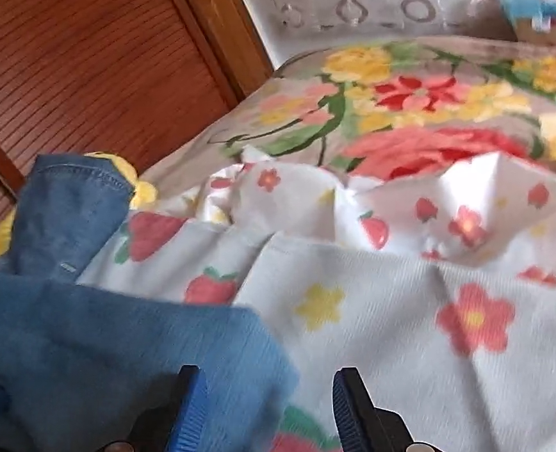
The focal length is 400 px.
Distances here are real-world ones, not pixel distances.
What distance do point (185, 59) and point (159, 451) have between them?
3.603ft

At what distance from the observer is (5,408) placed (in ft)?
0.440

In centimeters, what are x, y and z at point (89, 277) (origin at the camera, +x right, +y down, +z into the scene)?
(-14.3, 3.6, 27.9)

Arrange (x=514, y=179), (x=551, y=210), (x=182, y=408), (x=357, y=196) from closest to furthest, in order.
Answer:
(x=182, y=408) → (x=551, y=210) → (x=514, y=179) → (x=357, y=196)

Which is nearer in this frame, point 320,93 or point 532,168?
point 532,168

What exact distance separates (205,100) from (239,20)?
0.973m

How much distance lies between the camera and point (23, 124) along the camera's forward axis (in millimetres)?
689

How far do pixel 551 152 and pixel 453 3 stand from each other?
1163mm

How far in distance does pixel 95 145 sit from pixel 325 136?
510 mm

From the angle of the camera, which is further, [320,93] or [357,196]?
[320,93]

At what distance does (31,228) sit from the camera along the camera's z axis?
0.291m

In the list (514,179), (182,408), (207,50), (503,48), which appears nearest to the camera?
(182,408)

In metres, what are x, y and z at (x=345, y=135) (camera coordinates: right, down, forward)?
(0.136, -0.186, 0.790)

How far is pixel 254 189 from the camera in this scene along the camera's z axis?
57.6cm

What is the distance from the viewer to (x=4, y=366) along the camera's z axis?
0.148 metres

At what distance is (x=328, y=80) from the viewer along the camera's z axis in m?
1.004

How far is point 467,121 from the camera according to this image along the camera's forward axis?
2.317ft

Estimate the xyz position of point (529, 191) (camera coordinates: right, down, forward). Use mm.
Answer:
(308, -52, 421)

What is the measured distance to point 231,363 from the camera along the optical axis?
0.134m

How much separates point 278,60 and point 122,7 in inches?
51.94

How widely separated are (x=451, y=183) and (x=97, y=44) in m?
0.808

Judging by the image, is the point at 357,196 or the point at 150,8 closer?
the point at 357,196

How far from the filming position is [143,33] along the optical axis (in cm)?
89.6
